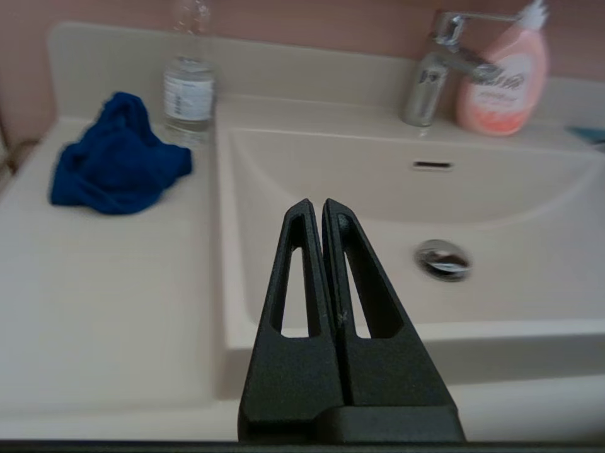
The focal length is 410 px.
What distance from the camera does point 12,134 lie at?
0.606 metres

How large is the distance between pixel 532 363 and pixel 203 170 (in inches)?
16.38

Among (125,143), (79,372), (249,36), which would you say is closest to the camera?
(79,372)

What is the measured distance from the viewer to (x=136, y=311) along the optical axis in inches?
13.33

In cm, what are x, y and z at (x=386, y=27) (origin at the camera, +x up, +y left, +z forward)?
(29.8, -12.5, 62.1)

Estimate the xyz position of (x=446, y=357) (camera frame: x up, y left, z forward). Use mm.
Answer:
(-97, -107, 308)

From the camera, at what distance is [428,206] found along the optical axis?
0.606 metres

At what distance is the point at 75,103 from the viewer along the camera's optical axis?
0.577m

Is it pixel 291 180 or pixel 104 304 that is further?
pixel 291 180

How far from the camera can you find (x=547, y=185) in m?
0.629

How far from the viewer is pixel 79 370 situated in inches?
11.25

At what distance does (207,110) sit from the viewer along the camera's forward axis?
1.865ft

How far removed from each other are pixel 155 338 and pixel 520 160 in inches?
21.86

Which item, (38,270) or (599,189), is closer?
(38,270)

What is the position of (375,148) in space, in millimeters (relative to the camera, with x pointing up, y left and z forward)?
(108, -101, 576)

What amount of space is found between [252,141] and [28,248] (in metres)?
0.286

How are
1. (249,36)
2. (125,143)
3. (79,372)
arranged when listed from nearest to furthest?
1. (79,372)
2. (125,143)
3. (249,36)

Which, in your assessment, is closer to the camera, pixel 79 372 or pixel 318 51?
pixel 79 372

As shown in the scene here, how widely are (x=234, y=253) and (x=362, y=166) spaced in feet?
1.020

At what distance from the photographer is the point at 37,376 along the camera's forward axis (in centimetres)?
27.7

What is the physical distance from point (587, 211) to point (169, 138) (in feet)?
2.044

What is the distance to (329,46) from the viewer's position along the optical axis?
2.038ft

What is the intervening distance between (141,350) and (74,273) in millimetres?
109
